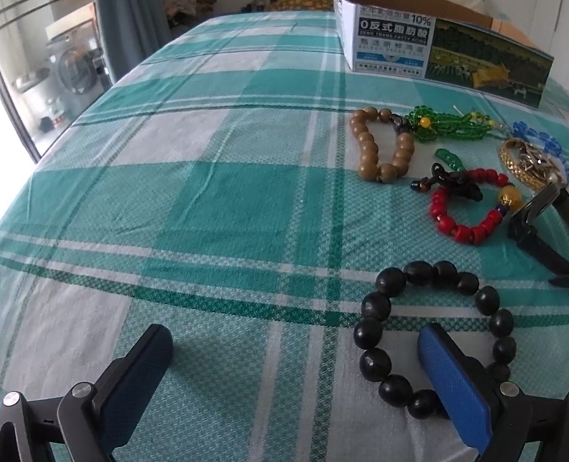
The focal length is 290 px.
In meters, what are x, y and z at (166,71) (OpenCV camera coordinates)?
(-0.155, -0.210, 0.320)

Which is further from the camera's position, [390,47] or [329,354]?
[390,47]

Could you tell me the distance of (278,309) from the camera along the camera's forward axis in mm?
118

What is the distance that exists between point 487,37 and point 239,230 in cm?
33.4

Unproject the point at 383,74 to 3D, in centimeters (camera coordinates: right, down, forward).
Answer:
(10.9, -17.7, 28.0)

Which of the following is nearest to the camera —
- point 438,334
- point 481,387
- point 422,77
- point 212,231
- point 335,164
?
point 481,387

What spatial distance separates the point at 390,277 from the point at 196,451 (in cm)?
10.5

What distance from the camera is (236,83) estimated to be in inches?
10.49

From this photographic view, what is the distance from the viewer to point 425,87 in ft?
0.86

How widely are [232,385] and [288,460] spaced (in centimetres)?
3.6

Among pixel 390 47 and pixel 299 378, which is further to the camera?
pixel 390 47

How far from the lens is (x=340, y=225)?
0.14 metres

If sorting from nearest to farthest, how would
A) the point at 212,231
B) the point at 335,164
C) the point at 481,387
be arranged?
the point at 481,387
the point at 212,231
the point at 335,164

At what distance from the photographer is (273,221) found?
14.9cm

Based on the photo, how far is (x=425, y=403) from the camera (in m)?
0.08

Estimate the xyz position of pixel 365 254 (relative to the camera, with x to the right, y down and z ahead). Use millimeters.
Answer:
(38, 11, 134)

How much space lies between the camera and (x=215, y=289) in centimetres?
12.5

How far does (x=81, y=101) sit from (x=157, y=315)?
8.515ft

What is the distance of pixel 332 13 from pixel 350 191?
2.120ft

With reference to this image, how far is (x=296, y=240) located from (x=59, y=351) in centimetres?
13.4

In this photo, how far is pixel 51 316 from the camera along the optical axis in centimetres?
11.6

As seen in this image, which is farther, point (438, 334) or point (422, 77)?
point (422, 77)

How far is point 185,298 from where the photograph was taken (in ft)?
0.40
